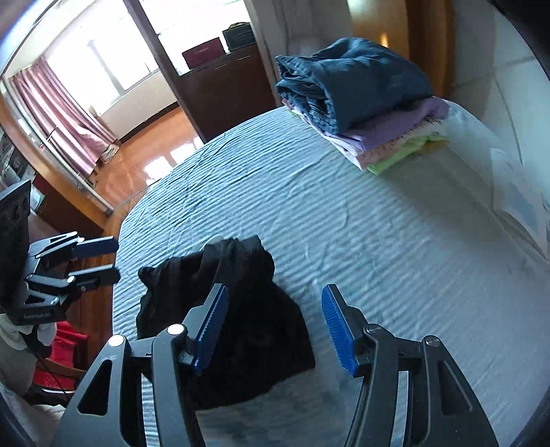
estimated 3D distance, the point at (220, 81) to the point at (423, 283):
148.2 centimeters
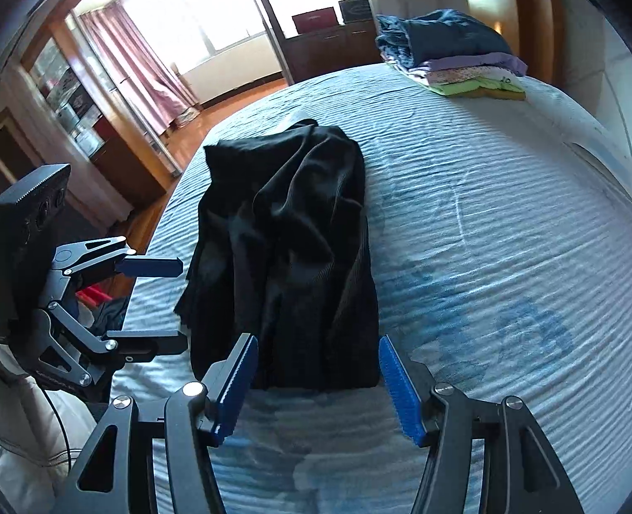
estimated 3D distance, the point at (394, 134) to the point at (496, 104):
22.5 centimeters
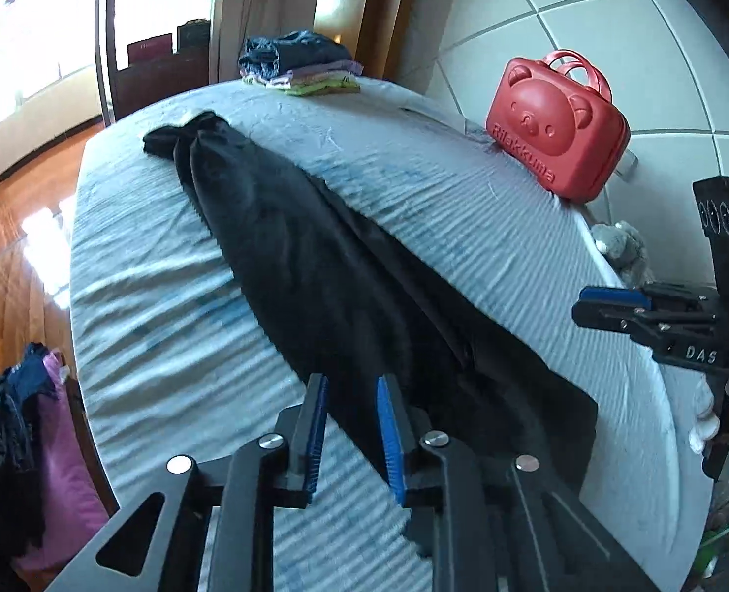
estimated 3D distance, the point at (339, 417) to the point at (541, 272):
30.2 centimeters
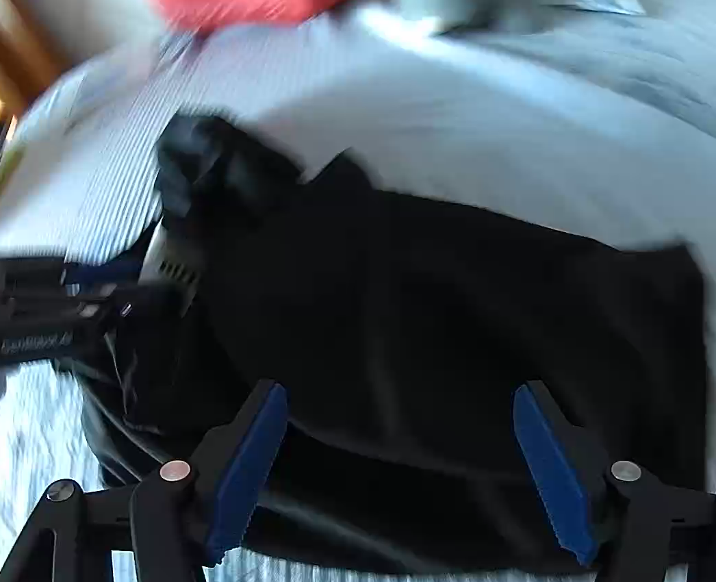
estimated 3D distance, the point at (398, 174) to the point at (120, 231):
23.2 centimeters
